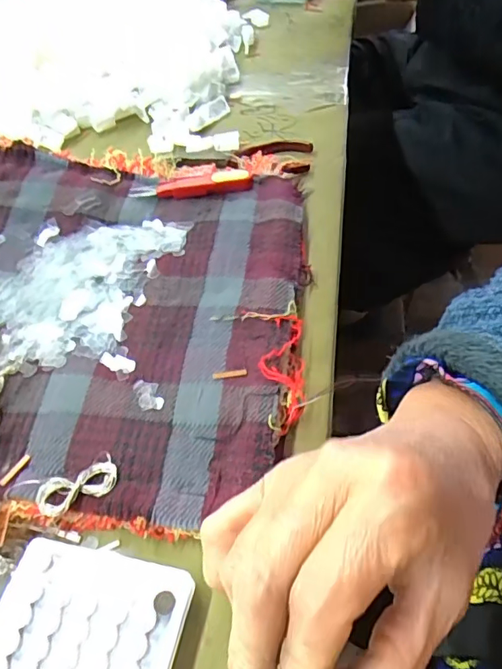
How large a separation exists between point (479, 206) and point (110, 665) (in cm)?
72.7

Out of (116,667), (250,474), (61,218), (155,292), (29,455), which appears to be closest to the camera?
(116,667)

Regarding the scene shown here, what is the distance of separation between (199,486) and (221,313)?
130mm

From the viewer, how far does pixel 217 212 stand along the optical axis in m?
0.444

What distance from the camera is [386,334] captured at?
1.086 meters

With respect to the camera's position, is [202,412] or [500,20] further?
[500,20]

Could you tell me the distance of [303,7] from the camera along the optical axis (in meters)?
0.824

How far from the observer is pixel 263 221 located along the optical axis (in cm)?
43.4

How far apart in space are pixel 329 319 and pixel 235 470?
0.449ft

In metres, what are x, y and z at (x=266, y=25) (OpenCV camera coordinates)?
(0.023, -0.467, 0.779)

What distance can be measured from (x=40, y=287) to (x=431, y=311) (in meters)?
1.042

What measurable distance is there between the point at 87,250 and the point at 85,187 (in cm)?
8.0

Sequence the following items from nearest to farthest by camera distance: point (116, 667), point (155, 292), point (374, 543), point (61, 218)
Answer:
1. point (374, 543)
2. point (116, 667)
3. point (155, 292)
4. point (61, 218)

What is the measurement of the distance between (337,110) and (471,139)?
0.841 ft

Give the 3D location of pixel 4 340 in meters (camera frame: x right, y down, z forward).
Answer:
(-0.181, 0.005, 0.377)

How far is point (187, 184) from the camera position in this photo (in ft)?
1.500

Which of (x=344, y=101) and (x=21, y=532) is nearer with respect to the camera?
(x=21, y=532)

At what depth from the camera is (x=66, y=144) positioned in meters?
0.617

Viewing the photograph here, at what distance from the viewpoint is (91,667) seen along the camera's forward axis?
23.8 centimetres

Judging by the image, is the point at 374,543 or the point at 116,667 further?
the point at 116,667

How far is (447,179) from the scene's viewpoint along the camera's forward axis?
73.6cm

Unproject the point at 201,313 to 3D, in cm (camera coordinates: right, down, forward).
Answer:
(-3.6, -1.5, 37.4)

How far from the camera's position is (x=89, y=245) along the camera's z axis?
0.421 m
